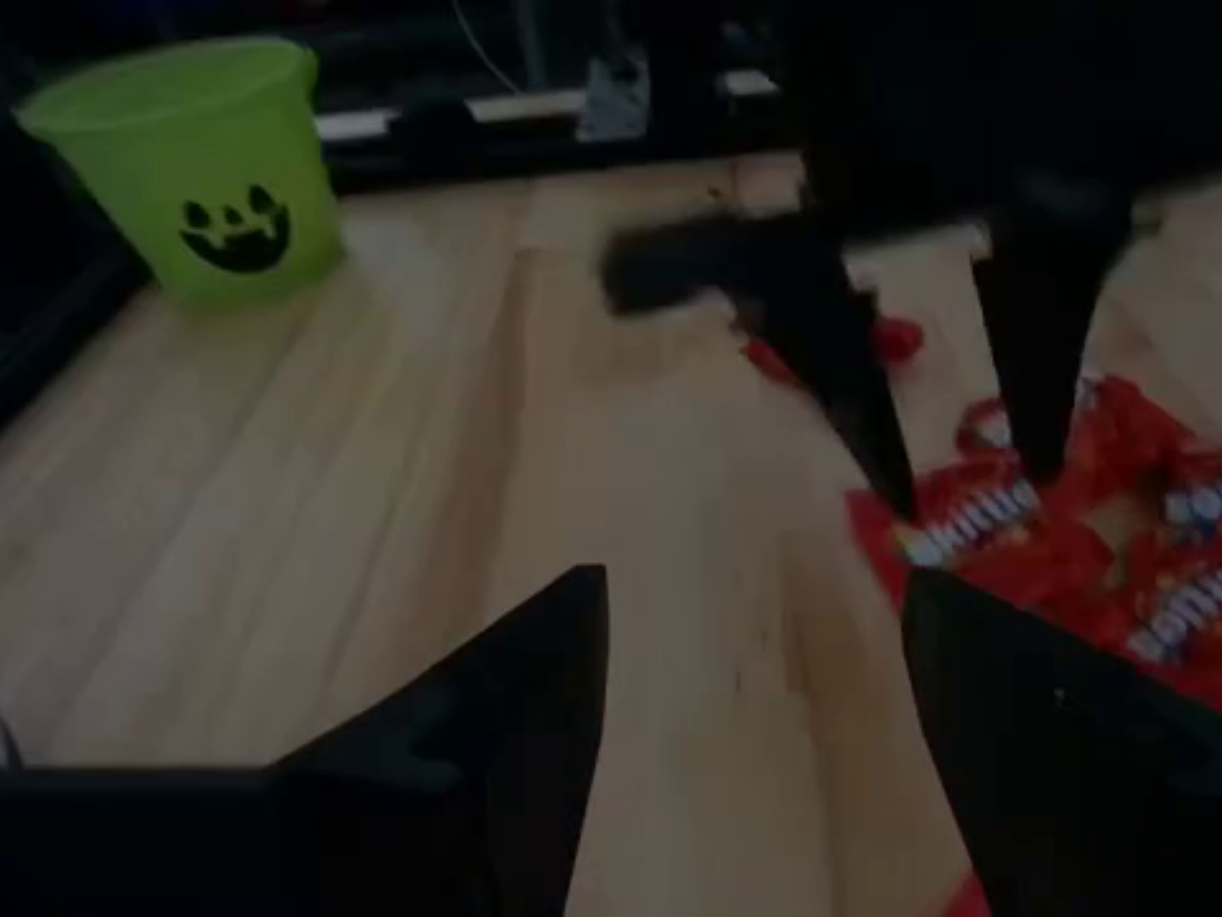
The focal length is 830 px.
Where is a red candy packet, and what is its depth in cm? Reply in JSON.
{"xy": [1029, 556], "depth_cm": 27.8}
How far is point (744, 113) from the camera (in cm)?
57.8
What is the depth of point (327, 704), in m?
0.276
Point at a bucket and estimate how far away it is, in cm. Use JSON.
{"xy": [182, 131], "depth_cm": 42.7}
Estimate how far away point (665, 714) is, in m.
0.262
